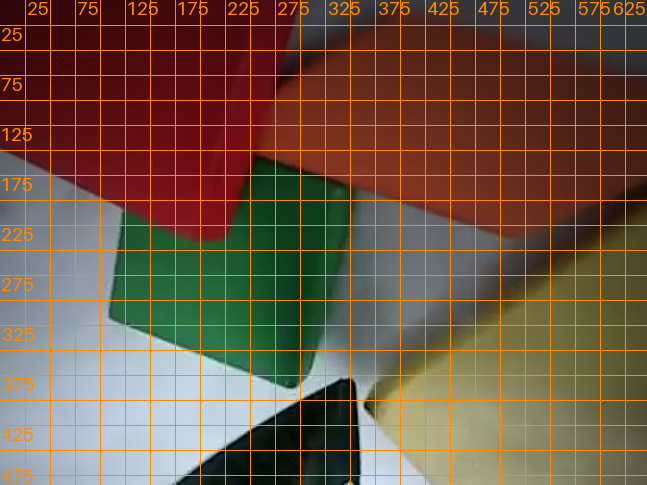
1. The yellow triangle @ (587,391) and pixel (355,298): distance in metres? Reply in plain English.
Straight line: 0.04 m.
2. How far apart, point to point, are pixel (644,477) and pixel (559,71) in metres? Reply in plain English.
It's about 0.06 m.
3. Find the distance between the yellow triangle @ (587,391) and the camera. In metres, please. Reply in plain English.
Approximately 0.10 m.
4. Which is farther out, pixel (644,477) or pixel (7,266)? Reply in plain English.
Pixel (7,266), I'd say.
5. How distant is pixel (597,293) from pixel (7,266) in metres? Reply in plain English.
Roughly 0.10 m.
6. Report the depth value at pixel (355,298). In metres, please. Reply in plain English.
The depth is 0.12 m.
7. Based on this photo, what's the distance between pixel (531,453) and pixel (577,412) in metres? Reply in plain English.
Around 0.01 m, point to point.
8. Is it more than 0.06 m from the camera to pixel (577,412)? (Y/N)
Y
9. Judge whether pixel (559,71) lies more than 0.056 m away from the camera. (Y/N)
Y
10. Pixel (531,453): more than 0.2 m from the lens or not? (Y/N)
N
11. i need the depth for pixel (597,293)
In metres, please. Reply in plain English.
About 0.10 m from the camera.
